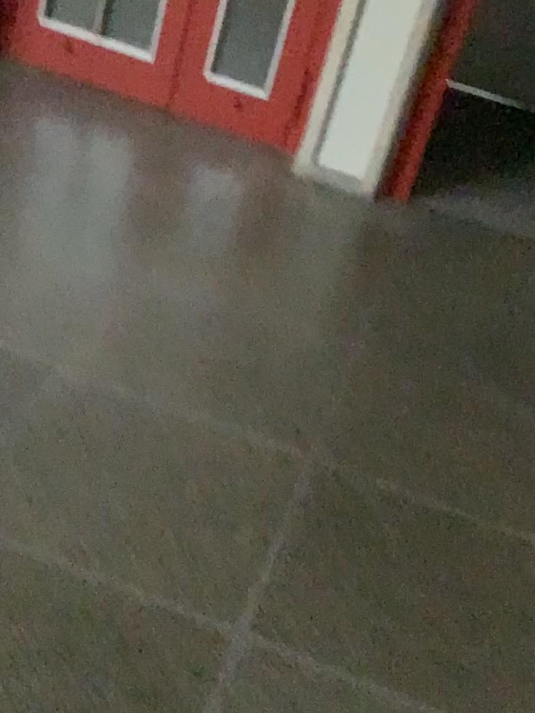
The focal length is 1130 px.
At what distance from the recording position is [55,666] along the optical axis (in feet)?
6.60

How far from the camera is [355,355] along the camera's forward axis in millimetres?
3365

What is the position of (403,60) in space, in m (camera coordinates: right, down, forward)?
(0.52, -1.14, 4.35)

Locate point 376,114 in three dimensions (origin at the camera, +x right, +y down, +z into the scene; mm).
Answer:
(429, -952, 4443)

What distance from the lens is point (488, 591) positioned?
254cm

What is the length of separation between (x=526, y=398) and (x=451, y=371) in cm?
23

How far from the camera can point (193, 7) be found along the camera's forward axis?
184 inches

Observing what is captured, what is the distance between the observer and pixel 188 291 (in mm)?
3461

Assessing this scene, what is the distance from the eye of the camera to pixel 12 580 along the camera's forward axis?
85.3 inches

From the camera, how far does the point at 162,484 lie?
2.56 m

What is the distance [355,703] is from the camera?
6.96 ft

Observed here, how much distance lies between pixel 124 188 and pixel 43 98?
2.99 feet

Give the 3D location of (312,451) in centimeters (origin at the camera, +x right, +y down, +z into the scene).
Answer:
(11, 24, 284)

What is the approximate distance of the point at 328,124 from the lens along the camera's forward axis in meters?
4.63
